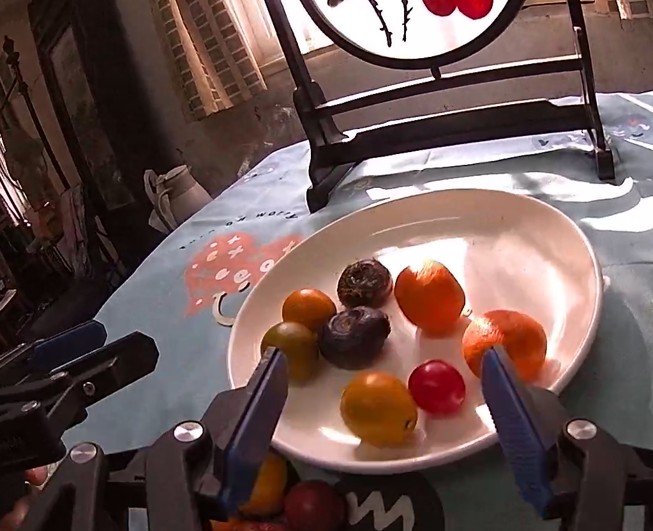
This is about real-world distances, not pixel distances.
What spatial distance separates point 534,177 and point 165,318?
40.8cm

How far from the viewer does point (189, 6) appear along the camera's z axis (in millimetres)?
984

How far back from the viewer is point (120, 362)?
0.140 metres

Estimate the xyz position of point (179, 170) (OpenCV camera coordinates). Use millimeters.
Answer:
(-424, -260, 1036)

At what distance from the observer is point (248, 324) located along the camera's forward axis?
293 mm

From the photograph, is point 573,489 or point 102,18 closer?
point 573,489

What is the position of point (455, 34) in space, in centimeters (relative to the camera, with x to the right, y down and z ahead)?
(12.8, -24.5, 34.7)

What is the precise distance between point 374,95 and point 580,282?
1.090ft

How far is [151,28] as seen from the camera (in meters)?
1.234

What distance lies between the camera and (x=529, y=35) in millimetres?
762

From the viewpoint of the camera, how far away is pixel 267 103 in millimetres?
1227

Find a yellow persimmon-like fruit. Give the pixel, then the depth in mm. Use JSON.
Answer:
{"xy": [378, 407], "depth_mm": 179}

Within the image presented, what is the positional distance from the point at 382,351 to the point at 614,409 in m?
0.147

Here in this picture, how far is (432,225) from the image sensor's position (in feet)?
1.081

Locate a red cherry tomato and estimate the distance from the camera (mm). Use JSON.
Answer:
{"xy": [436, 387], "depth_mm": 185}

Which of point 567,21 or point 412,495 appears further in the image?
point 567,21

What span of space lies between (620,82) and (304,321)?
39.45 inches

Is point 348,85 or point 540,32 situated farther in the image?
point 348,85

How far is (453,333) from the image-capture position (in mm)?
235
